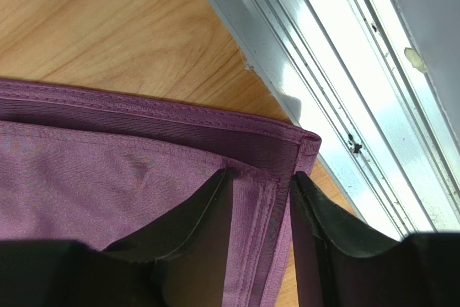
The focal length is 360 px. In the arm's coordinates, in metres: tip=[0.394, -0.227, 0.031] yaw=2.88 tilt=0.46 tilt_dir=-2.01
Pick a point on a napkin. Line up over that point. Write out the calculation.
Napkin: pixel (37, 179)
Going straight down, the gripper lands at: (258, 167)
Error right in the picture ≈ -0.095 m
Error up in the picture ≈ -0.001 m
Picture right, in the arm's axes = (cos(yaw), sin(yaw)) = (cos(2.88), sin(2.88)) = (-0.966, 0.259)
Picture up, in the arm's axes = (-sin(yaw), cos(yaw)) = (-0.259, -0.966)
Move = error right × picture right + error up × picture up = -0.095 × (-0.966, 0.259) + (-0.001) × (-0.259, -0.966) = (0.092, -0.024) m
Target = tip + move = (0.394, -0.227) + (0.092, -0.024) = (0.486, -0.251) m
Distance to move = √(0.092² + (-0.024)²) = 0.095 m
Lined up already (within 0.02 m)? 0.095 ≥ 0.02, so no
